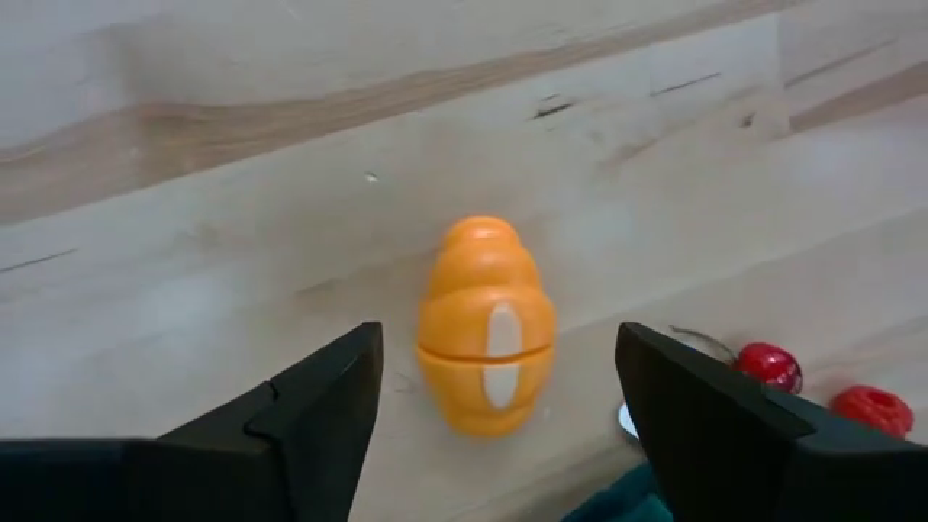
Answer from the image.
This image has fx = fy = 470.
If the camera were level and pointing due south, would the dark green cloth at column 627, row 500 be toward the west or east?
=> west
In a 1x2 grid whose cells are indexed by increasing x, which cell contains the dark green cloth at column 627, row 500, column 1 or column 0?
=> column 1
